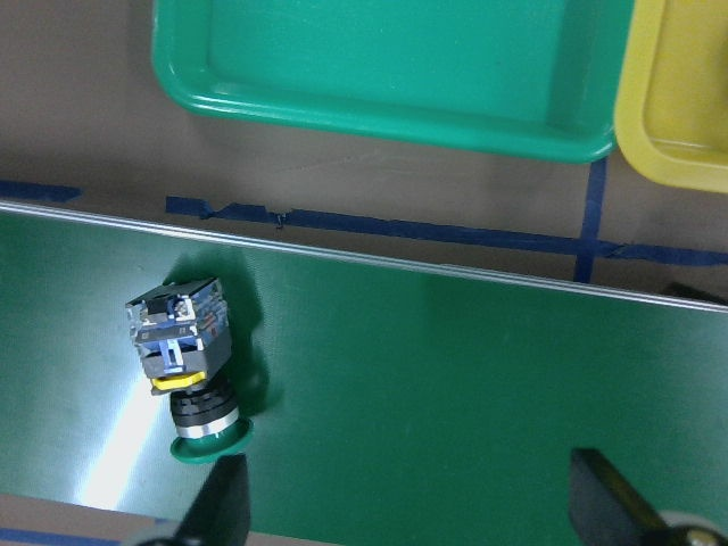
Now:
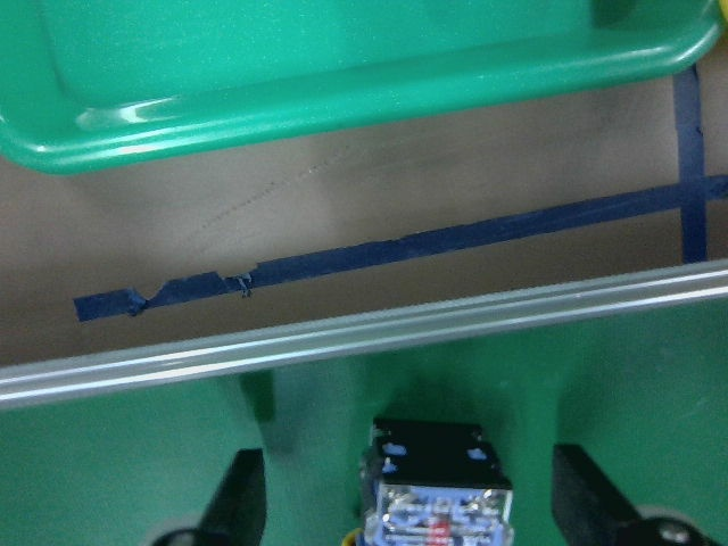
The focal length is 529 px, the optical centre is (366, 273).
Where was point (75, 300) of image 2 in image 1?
[167, 197]
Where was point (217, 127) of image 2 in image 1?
[299, 114]
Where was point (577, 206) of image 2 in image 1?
[509, 234]
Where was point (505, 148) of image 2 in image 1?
[472, 182]
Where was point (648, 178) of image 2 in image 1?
[560, 229]
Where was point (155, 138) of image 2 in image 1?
[260, 109]
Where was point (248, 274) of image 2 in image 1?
[285, 214]
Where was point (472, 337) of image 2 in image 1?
[410, 272]
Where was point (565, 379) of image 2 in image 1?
[458, 315]
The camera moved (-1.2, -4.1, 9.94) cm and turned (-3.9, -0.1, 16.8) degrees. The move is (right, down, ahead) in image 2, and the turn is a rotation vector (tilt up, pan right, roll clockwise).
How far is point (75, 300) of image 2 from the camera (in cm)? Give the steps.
Match in image 1: (167, 197)
Lens distortion: small
Without the rotation = (167, 197) rotated by (3.9, 0.1, -16.8) degrees = (148, 222)
Shift in y = 222 - 300 = -78 px
Pixels from centre = 222 - 273 = -51 px
Depth = (focal length · move down - pixels from centre · move ahead) / shift = (529 · (-4.1) - (-51) · 9.94) / (-78) = (-2168.9 - (-506.94)) / (-78) = -1661.96 / (-78) = 21.3 cm
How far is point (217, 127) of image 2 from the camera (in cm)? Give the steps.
Match in image 1: (299, 114)
Lens distortion: small
Without the rotation = (299, 114) rotated by (3.9, 0.1, -16.8) degrees = (249, 101)
Shift in x = 249 - 217 = 32 px
Pixels from centre = 249 - 366 = -117 px
Depth = (focal length · move right - pixels from centre · move ahead) / shift = (529 · (-1.2) - (-117) · 9.94) / 32 = (-634.8 - (-1162.98)) / 32 = 528.18 / 32 = 16.5 cm
